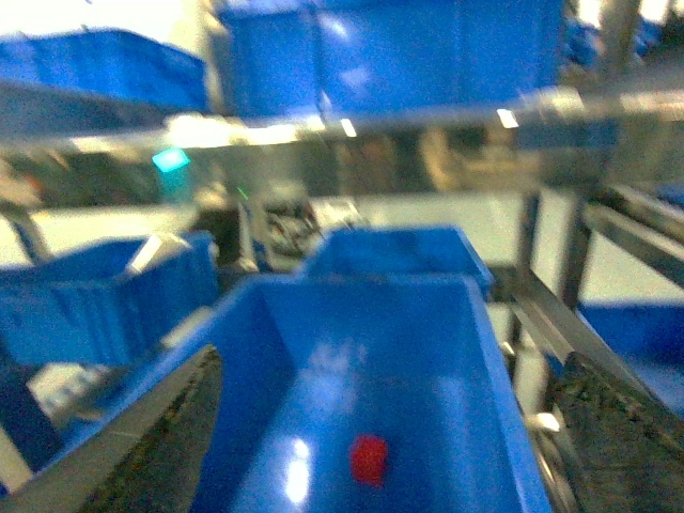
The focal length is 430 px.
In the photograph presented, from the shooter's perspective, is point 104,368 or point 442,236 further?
point 442,236

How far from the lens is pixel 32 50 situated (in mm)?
677

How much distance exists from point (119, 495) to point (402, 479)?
0.506m

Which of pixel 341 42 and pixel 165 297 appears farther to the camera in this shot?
pixel 165 297

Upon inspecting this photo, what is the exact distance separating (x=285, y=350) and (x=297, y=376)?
0.157 ft

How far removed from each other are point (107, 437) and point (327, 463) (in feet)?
1.703

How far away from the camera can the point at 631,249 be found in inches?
29.30

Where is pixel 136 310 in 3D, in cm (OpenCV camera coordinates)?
(-40.1, 8.2, 79.6)

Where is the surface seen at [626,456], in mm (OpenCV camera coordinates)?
(50, 34, 78)

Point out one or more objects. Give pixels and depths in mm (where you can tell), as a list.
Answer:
- bin (267,353)
- block (369,461): 489 mm

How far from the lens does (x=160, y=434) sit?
72 millimetres

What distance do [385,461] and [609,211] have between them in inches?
26.69

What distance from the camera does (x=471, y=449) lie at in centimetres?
50.7

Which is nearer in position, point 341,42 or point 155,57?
point 341,42

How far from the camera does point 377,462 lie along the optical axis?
1.606ft

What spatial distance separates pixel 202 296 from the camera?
1.064 m

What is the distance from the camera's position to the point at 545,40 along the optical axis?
1.783 ft

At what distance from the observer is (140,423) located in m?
0.072
